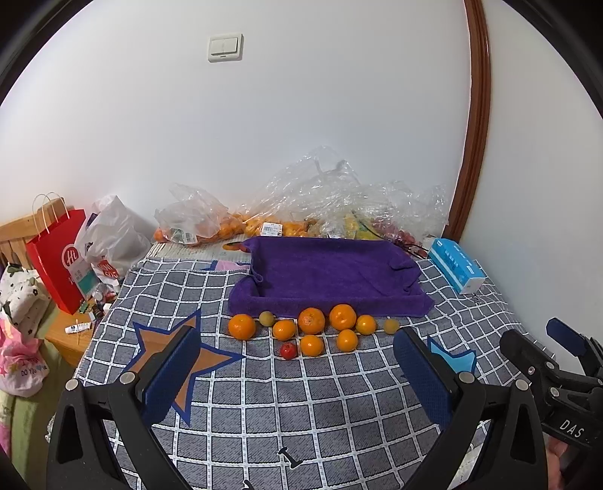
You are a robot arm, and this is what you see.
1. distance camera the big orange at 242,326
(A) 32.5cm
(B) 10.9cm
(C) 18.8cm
A
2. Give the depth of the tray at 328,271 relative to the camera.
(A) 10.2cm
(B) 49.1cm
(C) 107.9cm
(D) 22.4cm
B
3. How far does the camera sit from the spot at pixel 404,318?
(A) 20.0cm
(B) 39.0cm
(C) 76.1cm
B
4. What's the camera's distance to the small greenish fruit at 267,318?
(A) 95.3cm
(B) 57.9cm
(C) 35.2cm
C
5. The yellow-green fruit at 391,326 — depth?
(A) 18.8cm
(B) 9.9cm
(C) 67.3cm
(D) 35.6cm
D
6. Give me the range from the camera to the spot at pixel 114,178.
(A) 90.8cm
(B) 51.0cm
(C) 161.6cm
B
